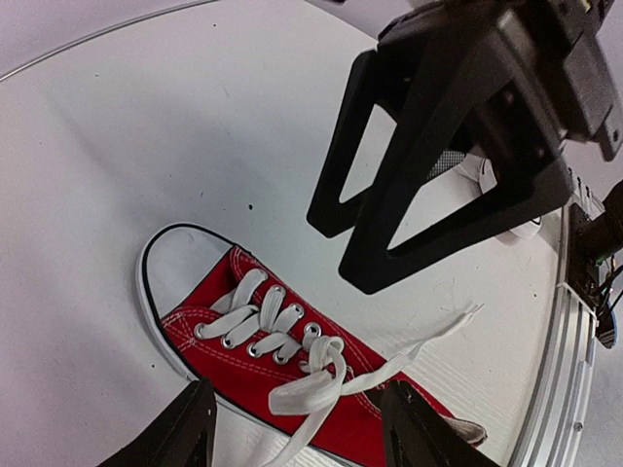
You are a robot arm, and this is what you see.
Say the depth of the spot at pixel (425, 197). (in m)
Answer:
Estimated at 0.349 m.
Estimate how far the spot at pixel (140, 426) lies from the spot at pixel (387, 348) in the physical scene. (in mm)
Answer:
Around 190 mm.
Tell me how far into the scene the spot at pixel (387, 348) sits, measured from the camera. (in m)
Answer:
The camera is 0.245 m from the spot at pixel (387, 348).
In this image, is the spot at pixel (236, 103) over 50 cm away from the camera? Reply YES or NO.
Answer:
NO
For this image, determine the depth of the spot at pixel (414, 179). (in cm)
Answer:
I'd say 8.8 cm.
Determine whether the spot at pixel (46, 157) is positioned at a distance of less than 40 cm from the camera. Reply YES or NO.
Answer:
YES
